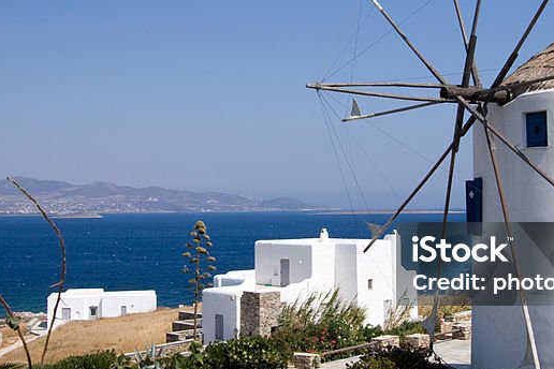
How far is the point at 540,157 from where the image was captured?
14.1 metres

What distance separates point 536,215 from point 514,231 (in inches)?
22.6

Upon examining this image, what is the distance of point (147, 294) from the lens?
45.1 metres

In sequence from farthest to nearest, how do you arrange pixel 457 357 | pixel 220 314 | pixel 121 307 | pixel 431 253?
pixel 121 307, pixel 220 314, pixel 457 357, pixel 431 253

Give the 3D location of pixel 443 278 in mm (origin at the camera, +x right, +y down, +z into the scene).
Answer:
(3908, 2188, 16568)

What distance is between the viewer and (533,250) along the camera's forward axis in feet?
46.5

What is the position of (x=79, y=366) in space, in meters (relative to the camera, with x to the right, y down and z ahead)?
(-4.08, 3.76, 14.92)

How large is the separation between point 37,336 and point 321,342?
24857mm

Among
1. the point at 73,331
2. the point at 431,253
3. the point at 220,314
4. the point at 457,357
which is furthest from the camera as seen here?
the point at 73,331

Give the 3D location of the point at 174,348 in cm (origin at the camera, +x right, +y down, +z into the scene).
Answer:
(-340, 543, 2387)

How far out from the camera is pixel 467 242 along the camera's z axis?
15741mm

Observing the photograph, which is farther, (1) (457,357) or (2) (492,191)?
(1) (457,357)

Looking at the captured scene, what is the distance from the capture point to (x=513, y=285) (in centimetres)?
1444

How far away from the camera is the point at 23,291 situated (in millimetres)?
77437

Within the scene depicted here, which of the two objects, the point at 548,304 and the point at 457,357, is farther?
the point at 457,357

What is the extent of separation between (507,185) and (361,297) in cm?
1500

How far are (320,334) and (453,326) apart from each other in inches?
235

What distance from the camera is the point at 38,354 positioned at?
98.9 ft

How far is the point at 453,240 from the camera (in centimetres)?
1653

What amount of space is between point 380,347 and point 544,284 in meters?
5.74

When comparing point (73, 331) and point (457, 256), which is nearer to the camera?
point (457, 256)

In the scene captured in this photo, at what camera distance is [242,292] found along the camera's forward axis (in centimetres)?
2590

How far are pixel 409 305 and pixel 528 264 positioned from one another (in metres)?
15.8
